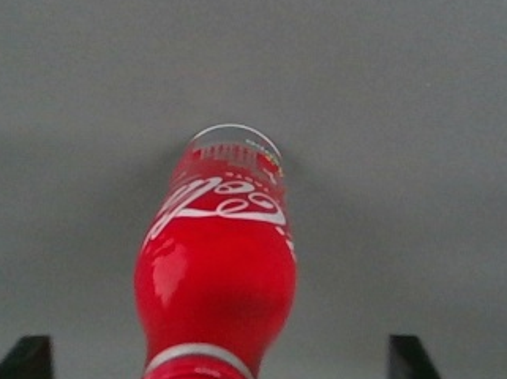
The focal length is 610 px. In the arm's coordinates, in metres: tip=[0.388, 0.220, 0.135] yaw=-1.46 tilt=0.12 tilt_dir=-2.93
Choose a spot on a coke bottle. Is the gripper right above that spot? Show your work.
Coke bottle: at (215, 266)
Where the gripper would land: (214, 350)
Gap right in the image ≈ 0.001 m
Gap up in the image ≈ 0.014 m
Image right, in the arm's axes = (cos(yaw), sin(yaw)) = (cos(-1.46), sin(-1.46)) = (0.111, -0.994)
Image up, in the arm's axes = (-sin(yaw), cos(yaw)) = (0.994, 0.111)
Move = gap right * image right + gap up * image up = 0.001 * (0.111, -0.994) + 0.014 * (0.994, 0.111) = (0.014, 0.001) m
Goal = tip + move = (0.388, 0.220) + (0.014, 0.001) = (0.402, 0.221) m
Length of the move = sqrt(0.014^2 + 0.001^2) = 0.014 m
Lined up (within 0.02 m)? 0.014 < 0.02, so yes
